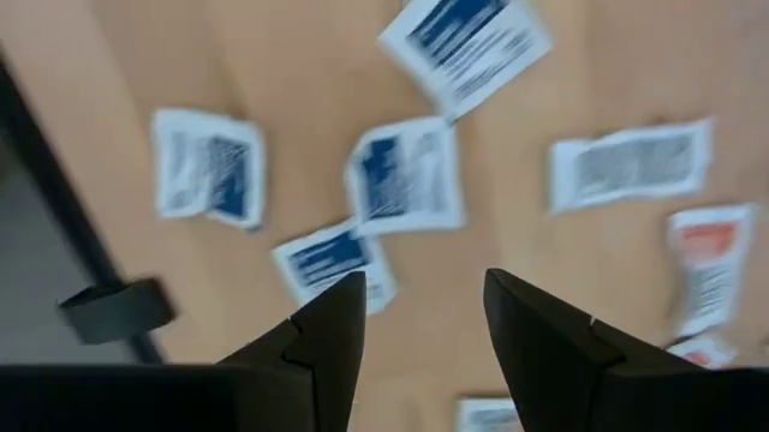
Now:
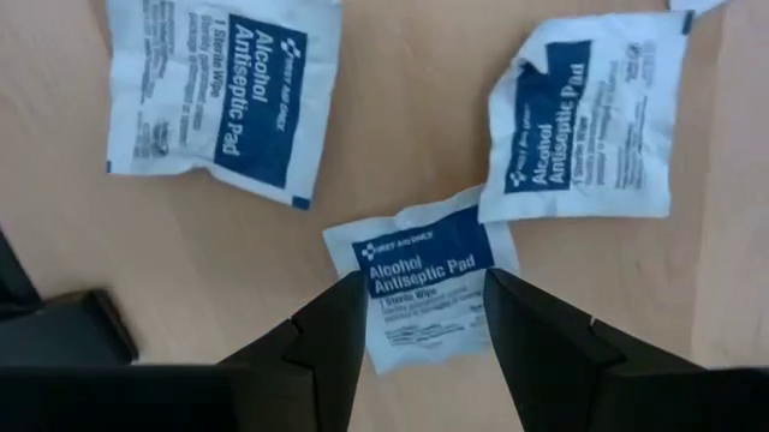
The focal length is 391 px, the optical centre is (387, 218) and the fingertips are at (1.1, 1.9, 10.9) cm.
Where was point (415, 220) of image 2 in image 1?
[323, 236]
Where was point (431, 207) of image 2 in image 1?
[331, 229]
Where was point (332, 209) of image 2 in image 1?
[275, 233]
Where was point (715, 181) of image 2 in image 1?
[493, 205]
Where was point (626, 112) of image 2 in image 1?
[427, 170]
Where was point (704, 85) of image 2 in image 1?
[472, 152]
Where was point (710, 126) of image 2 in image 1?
[482, 174]
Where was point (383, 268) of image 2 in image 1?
[311, 266]
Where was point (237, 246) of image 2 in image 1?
[225, 255]
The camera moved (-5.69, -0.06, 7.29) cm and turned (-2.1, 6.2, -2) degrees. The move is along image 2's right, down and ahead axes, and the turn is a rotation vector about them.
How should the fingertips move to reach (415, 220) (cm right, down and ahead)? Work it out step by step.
In image 1: (323, 236)
Lens distortion: small
Corrected for the turn = (323, 236) rotated by (2.1, -6.2, 2) degrees = (278, 219)
Disparity in x = 278 − 415 = -137 px
Pixels from centre = 278 − 387 = -109 px
Depth = (focal length × move right − pixels from centre × move ahead) / disparity = (391 × (-5.69) − (-109) × 7.29) / (-137) = (-2224.79 − (-794.61)) / (-137) = -1430.18 / (-137) = 10.4 cm
Right of the camera = (x − centre x) × depth / focal length = (415 − 387) × 10.4 / 391 = 0.7 cm
Down from the camera = (y − centre y) × depth / focal length = (220 − 218) × 10.4 / 391 = 0.1 cm
From the fingertips = (right, down, depth) − fingertips = (0.7, 0.1, 10.4) − (1.1, 1.9, 10.9) = (-0.4, -1.8, -0.5) cm
Would closing now pinch that exact spot? no
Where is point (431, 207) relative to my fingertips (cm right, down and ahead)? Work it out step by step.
In image 1: (331, 229)
Lens distortion: small
Corrected for the turn = (331, 229) rotated by (2.1, -6.2, 2) degrees = (287, 212)
Disparity in x = 287 − 431 = -144 px
Pixels from centre = 287 − 387 = -100 px
Depth = (focal length × move right − pixels from centre × move ahead) / disparity = (391 × (-5.69) − (-100) × 7.29) / (-144) = (-2224.79 − (-729)) / (-144) = -1495.79 / (-144) = 10.4 cm
Right of the camera = (x − centre x) × depth / focal length = (431 − 387) × 10.4 / 391 = 1.2 cm
Down from the camera = (y − centre y) × depth / focal length = (207 − 218) × 10.4 / 391 = -0.3 cm
From the fingertips = (right, down, depth) − fingertips = (1.2, -0.3, 10.4) − (1.1, 1.9, 10.9) = (0.1, -2.2, -0.5) cm
Would closing now pinch that exact spot? no
